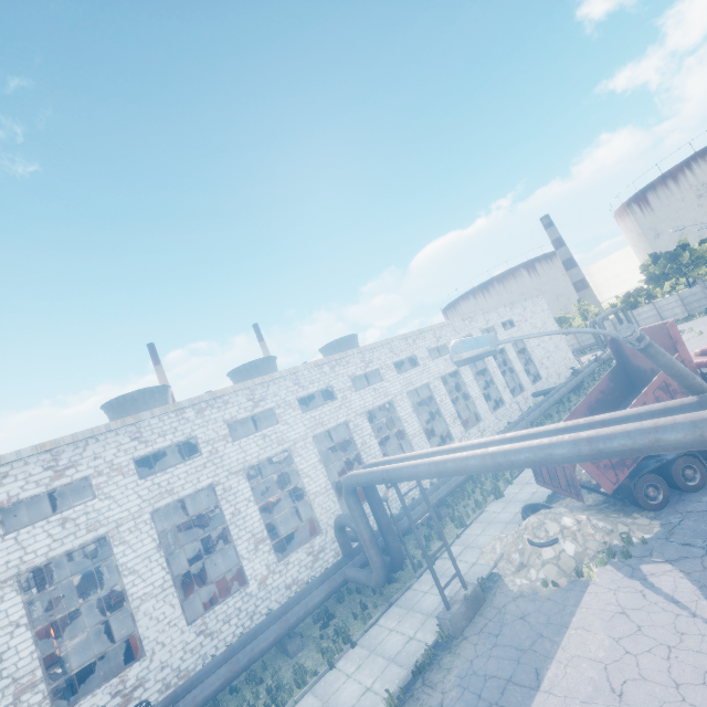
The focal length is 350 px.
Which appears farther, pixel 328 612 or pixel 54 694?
pixel 54 694

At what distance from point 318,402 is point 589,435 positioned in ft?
125

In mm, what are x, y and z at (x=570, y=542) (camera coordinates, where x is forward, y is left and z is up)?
(12055, -7402, -6461)

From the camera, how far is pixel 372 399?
83.1ft

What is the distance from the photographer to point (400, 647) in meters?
11.4

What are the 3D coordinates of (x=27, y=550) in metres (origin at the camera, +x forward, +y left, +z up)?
(13.44, 12.41, -7.50)

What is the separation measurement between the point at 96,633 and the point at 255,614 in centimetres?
1130

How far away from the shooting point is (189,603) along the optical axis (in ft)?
58.6

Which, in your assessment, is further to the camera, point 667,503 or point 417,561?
point 417,561

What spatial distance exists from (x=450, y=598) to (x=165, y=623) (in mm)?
11903

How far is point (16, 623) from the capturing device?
12.7 m

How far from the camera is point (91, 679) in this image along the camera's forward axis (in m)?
15.8

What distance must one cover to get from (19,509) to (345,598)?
2689 cm

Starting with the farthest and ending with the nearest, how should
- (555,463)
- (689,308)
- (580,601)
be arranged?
1. (689,308)
2. (580,601)
3. (555,463)

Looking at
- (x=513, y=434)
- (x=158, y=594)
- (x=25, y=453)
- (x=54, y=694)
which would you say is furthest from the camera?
(x=54, y=694)

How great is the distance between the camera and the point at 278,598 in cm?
1759

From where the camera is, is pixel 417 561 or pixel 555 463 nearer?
pixel 555 463

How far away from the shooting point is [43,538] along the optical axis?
543 inches

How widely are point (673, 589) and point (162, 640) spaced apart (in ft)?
59.4

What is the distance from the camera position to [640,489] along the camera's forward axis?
12.5 m

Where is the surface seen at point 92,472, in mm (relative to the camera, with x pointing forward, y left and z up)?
(15312, 11317, -5144)

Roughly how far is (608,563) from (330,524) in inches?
533

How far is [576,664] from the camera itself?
8430 mm
